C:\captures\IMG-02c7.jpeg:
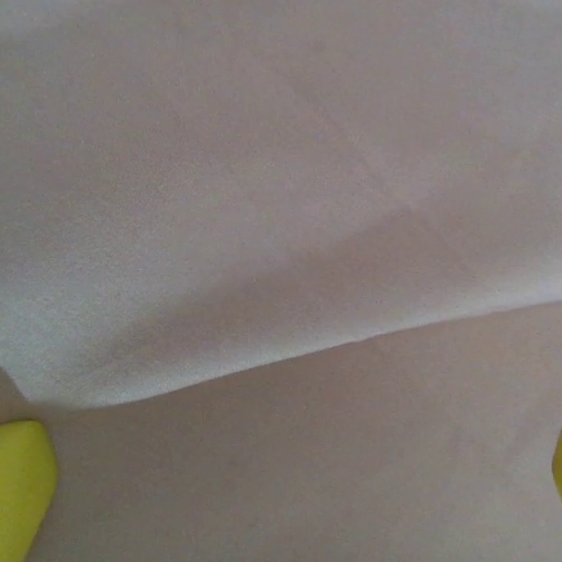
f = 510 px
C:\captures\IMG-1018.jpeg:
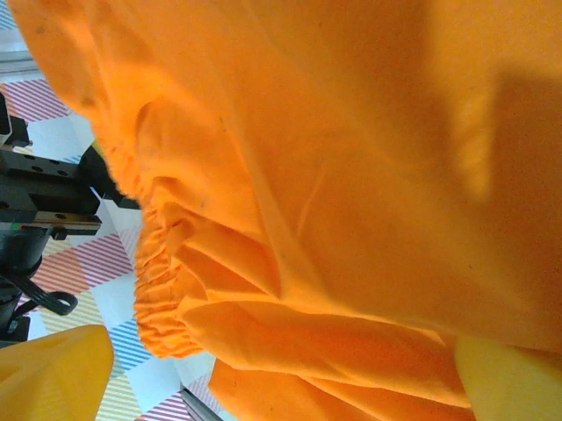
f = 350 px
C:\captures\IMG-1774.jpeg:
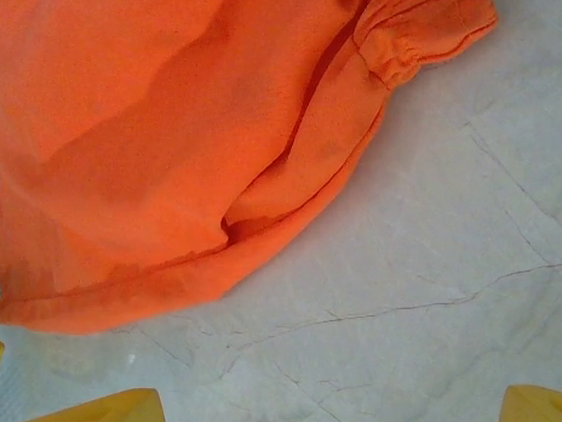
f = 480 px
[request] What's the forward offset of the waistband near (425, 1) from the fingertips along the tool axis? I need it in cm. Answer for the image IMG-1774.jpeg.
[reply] ~8.5cm
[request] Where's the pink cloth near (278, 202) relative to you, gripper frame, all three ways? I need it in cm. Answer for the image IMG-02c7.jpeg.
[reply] left by 0.5cm, up by 3.4cm, forward by 3.8cm
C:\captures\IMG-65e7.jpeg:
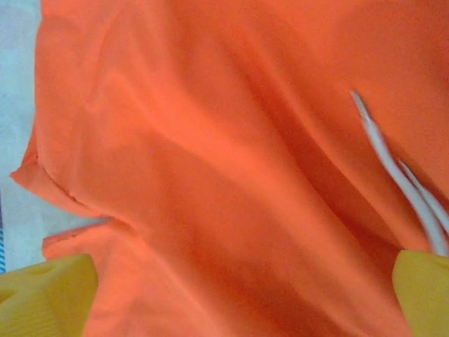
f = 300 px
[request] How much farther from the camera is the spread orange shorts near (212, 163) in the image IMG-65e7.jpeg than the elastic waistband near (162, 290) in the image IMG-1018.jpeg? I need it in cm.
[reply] 5.9cm
